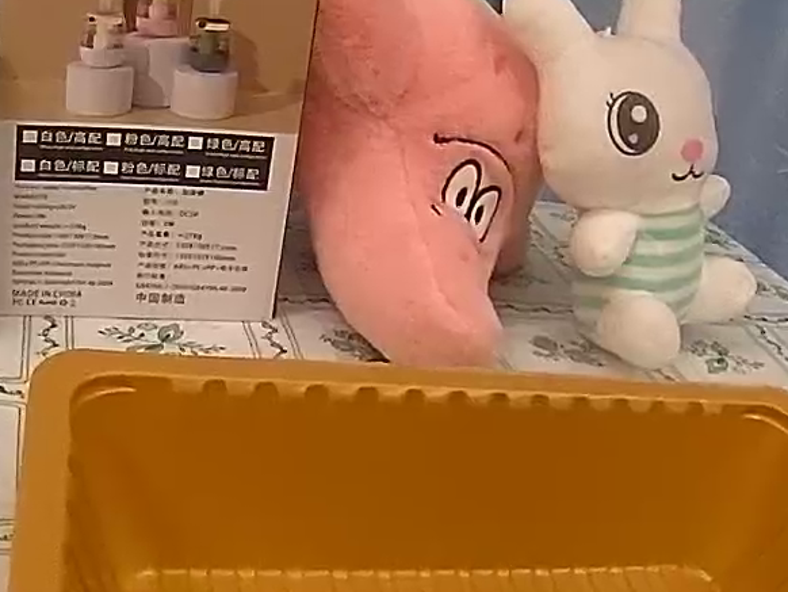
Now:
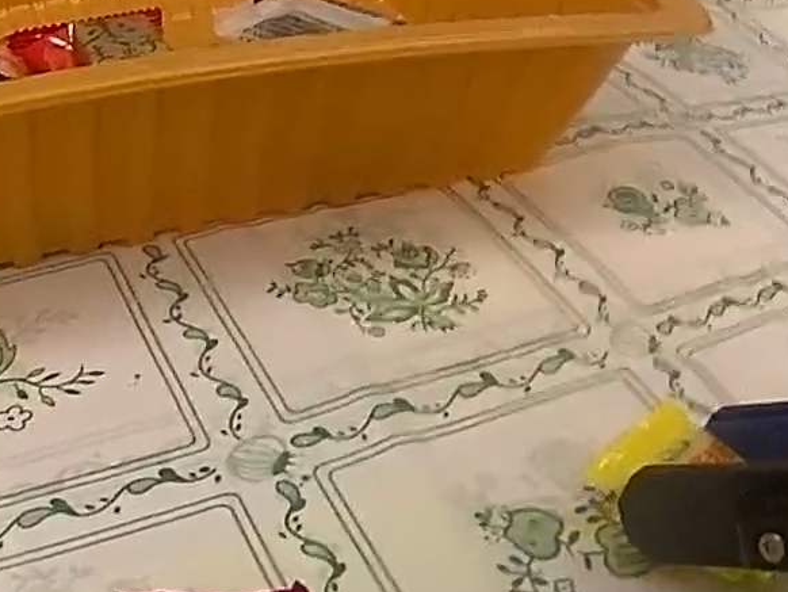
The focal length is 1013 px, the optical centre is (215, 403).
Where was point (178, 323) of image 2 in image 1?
out of view
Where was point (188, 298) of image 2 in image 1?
out of view
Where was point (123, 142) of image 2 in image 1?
out of view
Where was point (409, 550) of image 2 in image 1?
out of view
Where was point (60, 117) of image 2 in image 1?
out of view
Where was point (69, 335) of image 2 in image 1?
out of view
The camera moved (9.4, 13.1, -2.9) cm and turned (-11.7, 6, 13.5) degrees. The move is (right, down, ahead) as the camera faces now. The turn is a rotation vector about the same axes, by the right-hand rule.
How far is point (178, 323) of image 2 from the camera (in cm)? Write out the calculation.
Match in image 1: out of view, so can't triangulate
Estimated depth ≈ 24.4 cm
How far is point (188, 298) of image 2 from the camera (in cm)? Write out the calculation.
Match in image 1: out of view, so can't triangulate
Estimated depth ≈ 25.0 cm
